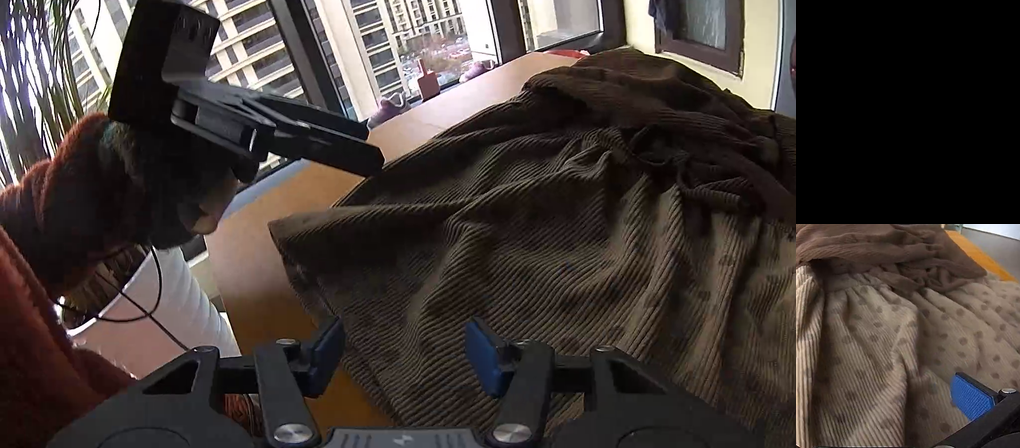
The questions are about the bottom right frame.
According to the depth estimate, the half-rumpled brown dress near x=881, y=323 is 0.29 m from the camera.
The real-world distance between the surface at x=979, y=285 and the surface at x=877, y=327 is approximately 0.21 m.
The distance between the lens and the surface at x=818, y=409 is 0.20 m.
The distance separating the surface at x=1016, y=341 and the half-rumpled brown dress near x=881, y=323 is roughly 0.18 m.
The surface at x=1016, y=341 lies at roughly 0.33 m from the camera.
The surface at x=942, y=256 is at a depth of 0.42 m.
